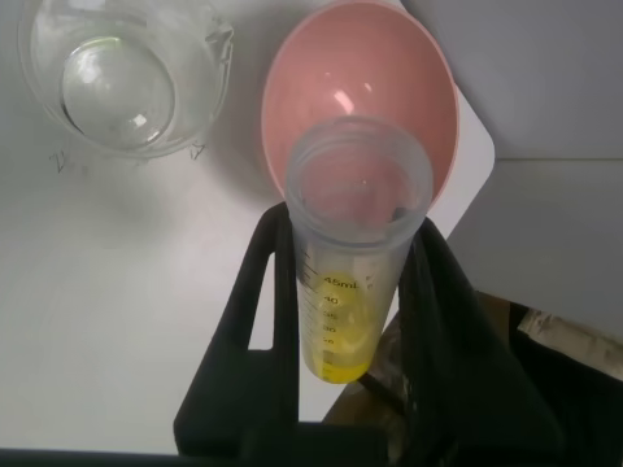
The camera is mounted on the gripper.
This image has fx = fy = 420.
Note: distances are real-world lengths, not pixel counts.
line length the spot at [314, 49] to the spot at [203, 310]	19.9 cm
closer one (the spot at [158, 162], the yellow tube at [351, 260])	the yellow tube at [351, 260]
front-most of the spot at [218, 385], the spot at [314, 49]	the spot at [218, 385]
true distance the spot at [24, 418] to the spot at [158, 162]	18.6 cm
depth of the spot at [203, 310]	31.1 cm
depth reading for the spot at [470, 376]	7.4 cm
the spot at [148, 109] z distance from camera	27.1 cm
